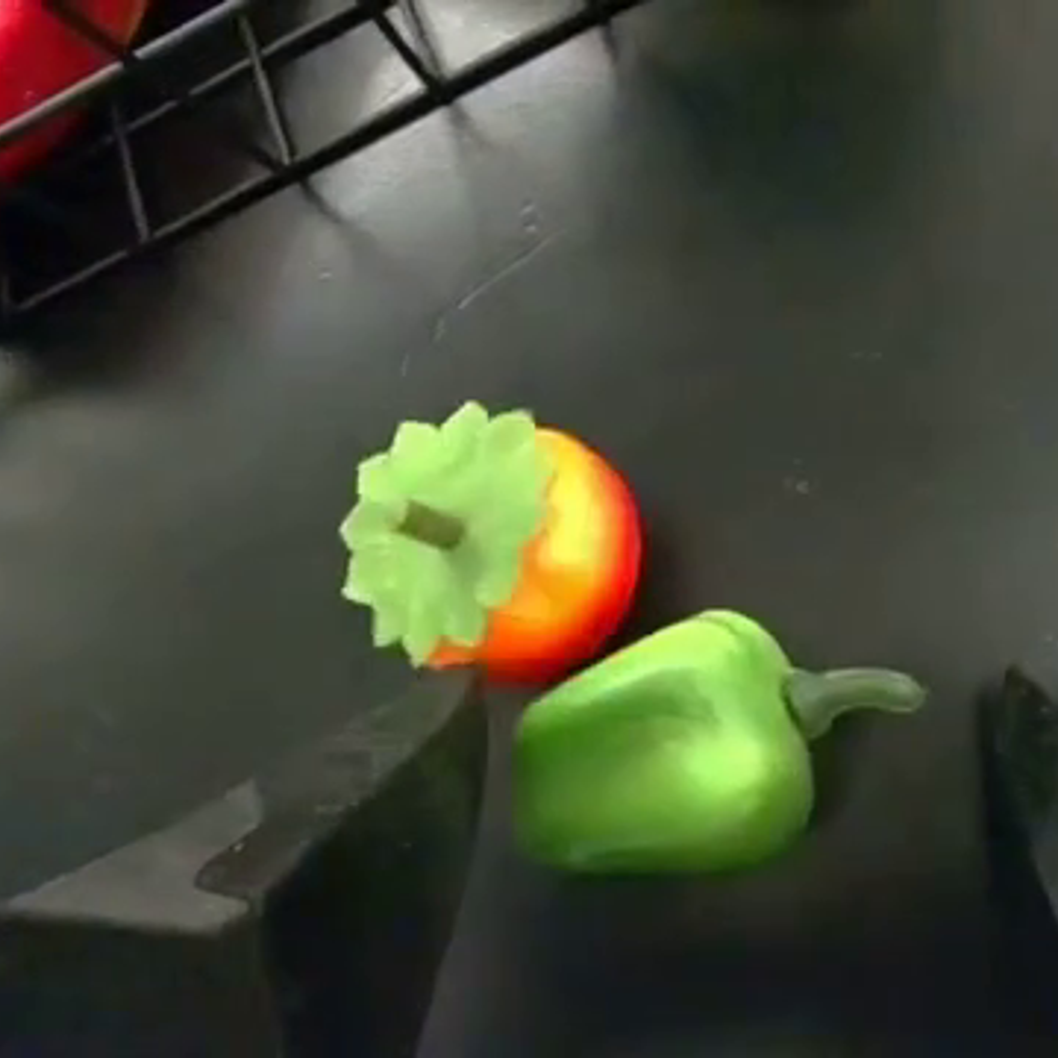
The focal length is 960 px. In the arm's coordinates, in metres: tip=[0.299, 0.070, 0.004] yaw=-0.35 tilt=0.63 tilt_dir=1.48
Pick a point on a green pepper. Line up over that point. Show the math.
Green pepper: pixel (668, 750)
Where the gripper would land: (749, 703)
Offset right in the image ~ -0.008 m
Offset up in the image ~ -0.005 m
Image right, in the arm's axes = (cos(yaw), sin(yaw)) = (cos(-0.35), sin(-0.35)) = (0.939, -0.343)
Image up, in the arm's axes = (-sin(yaw), cos(yaw)) = (0.343, 0.939)
Move = offset right * image right + offset up * image up = -0.008 * (0.939, -0.343) + (-0.005) * (0.343, 0.939) = (-0.009, -0.002) m
Target = tip + move = (0.299, 0.070) + (-0.009, -0.002) = (0.290, 0.068) m
Distance to move = sqrt((-0.009)**2 + (-0.002)**2) = 0.009 m
Already lined up (within 0.02 m)? 0.009 < 0.02, so yes
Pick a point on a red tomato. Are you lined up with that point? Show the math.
Red tomato: pixel (551, 559)
Where the gripper would land: (749, 703)
Offset right in the image ~ -0.021 m
Offset up in the image ~ 0.016 m
Image right, in the arm's axes = (cos(yaw), sin(yaw)) = (cos(-0.35), sin(-0.35)) = (0.939, -0.343)
Image up, in the arm's axes = (-sin(yaw), cos(yaw)) = (0.343, 0.939)
Move = offset right * image right + offset up * image up = -0.021 * (0.939, -0.343) + 0.016 * (0.343, 0.939) = (-0.014, 0.022) m
Target = tip + move = (0.299, 0.070) + (-0.014, 0.022) = (0.285, 0.092) m
Distance to move = sqrt((-0.014)**2 + 0.022**2) = 0.026 m
Lined up (within 0.02 m)? 0.026 >= 0.02, so no
